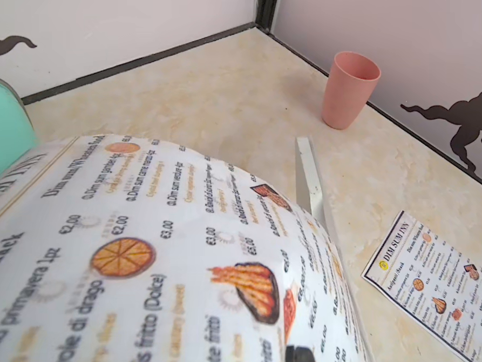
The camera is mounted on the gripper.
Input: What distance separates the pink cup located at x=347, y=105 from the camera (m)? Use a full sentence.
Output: Seen from the camera, the pink cup located at x=347, y=105 lies at a depth of 0.586 m.
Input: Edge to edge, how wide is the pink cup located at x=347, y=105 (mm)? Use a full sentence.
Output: From the image, the width of the pink cup located at x=347, y=105 is estimated at 69 mm.
